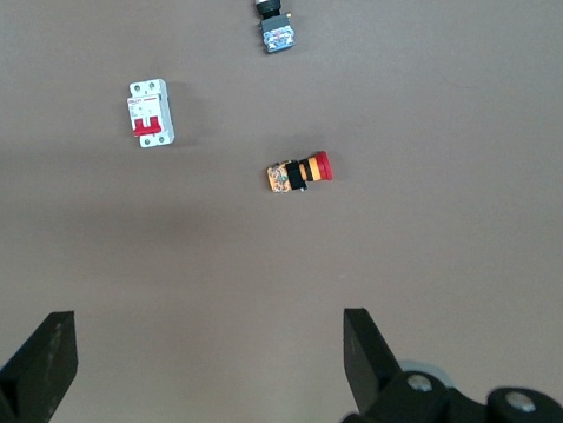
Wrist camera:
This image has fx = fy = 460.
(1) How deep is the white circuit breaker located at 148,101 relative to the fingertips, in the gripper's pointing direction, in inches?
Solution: Around 14.3 in
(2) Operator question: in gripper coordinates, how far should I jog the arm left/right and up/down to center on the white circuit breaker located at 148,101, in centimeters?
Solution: Left 8.8 cm / up 7.4 cm
